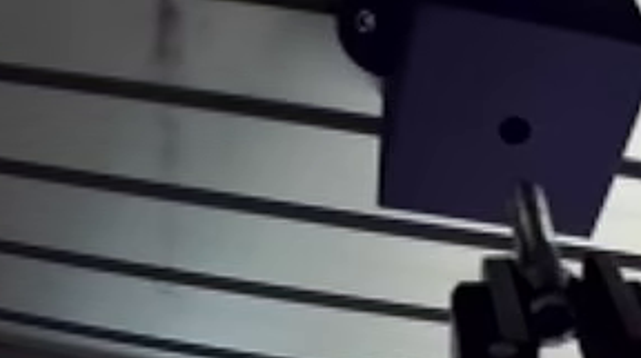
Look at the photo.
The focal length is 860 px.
Estimate depth: the spot at 259,118. I need it in m. Digits only.
Answer: 0.348
Depth reading at the spot at 337,199, in m? Digits only.
Answer: 0.368
From where this photo was taken, how far away is the spot at 217,183, in m? Digits only.
Answer: 0.369
What's the depth of the spot at 363,118 in this frame, in m? Digits only.
Answer: 0.349
From where the camera stands, is the spot at 239,212 or the spot at 584,121 closer?
Answer: spot at 584,121
Give me the depth of the spot at 107,54. I need it in m. Digits only.
Answer: 0.336
